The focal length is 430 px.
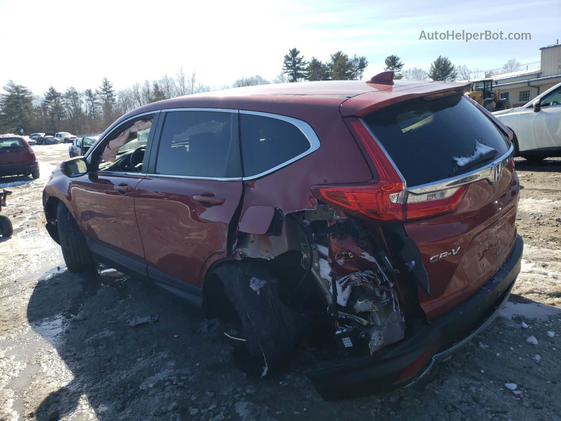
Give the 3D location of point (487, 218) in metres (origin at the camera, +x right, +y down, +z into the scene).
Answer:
(1.18, 0.05, 2.48)

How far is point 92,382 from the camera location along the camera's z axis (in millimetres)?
3121

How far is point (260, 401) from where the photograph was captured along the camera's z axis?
2.73m

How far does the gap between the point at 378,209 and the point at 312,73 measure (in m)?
60.1

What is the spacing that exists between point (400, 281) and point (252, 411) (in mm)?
1240

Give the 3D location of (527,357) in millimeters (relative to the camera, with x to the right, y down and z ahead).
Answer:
(1642, 975, 2873)

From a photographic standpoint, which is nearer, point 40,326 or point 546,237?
point 40,326

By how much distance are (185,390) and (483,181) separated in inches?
90.7

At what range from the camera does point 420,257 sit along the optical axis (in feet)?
7.19

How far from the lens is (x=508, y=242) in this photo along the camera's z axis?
9.36 ft

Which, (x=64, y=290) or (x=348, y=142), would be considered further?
(x=64, y=290)

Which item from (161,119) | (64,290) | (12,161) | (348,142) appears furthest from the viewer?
(12,161)

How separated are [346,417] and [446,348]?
0.71 meters

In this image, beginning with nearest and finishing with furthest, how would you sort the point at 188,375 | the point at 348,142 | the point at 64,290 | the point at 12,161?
the point at 348,142 → the point at 188,375 → the point at 64,290 → the point at 12,161

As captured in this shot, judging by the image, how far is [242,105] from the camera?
2.98 m

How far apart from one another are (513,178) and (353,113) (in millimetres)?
1331

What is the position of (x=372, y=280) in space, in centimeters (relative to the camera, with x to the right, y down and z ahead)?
(47, 36, 222)

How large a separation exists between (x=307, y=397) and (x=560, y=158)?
33.4 ft

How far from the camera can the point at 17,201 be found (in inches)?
438

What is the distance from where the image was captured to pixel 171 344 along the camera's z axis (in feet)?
11.5

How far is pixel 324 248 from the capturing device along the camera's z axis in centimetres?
249

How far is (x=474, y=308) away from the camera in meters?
2.41

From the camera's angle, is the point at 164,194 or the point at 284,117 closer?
the point at 284,117
